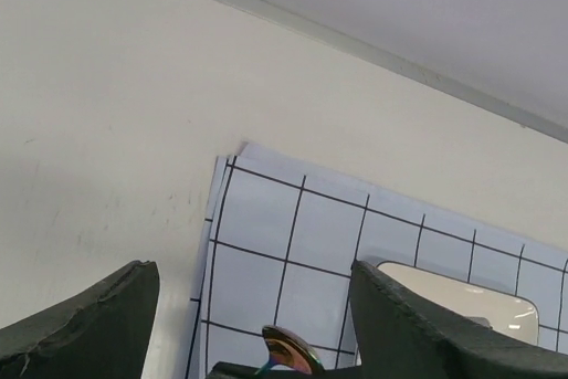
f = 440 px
> Tell the distance of the fingers tips to the iridescent spoon near (288, 350).
a: 11.6 cm
b: 20.2 cm
c: 6.6 cm
a
